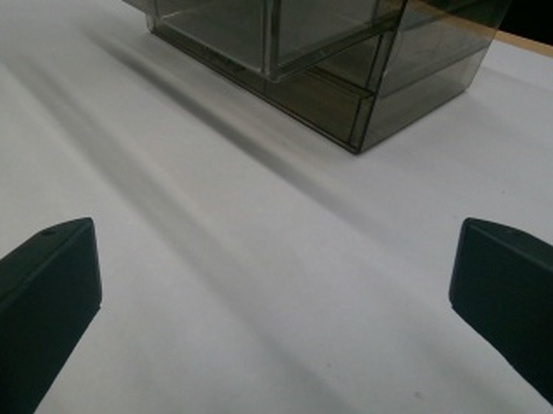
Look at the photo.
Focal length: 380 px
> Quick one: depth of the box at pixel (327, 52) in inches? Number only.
6.1
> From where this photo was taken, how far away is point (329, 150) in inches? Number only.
8.7
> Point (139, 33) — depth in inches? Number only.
12.9
